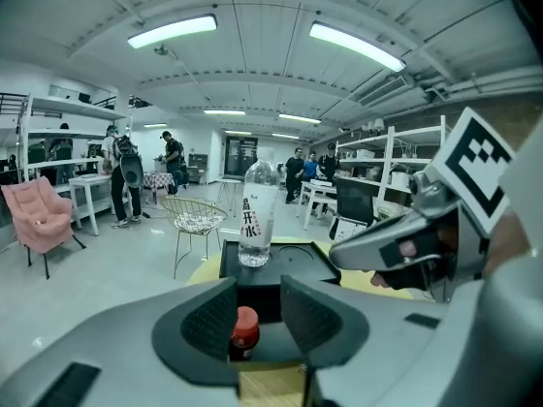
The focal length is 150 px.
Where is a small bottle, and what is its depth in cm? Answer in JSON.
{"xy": [260, 193], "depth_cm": 23.2}
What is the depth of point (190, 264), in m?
1.40
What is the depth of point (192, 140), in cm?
488.1
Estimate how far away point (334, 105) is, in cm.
313.3
